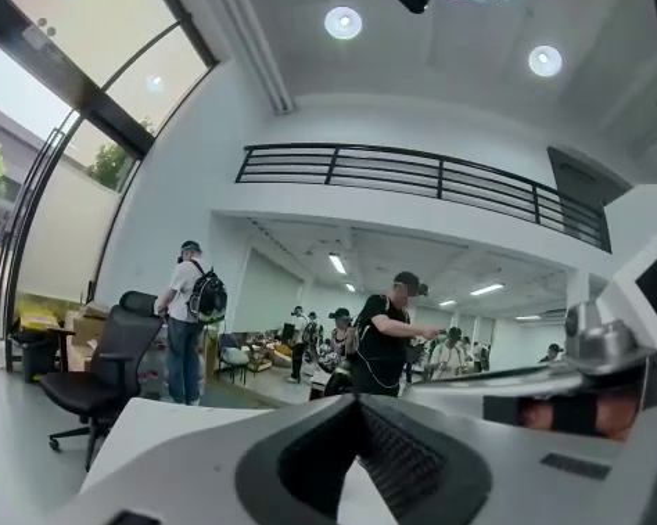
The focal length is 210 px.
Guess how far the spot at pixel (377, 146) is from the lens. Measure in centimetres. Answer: The depth is 285.6 centimetres.
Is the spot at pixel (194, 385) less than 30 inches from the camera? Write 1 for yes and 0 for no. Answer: 0
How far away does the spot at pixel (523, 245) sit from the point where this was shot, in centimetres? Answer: Roughly 194.7 centimetres.
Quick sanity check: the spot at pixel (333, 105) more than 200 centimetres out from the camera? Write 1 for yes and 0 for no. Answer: 1
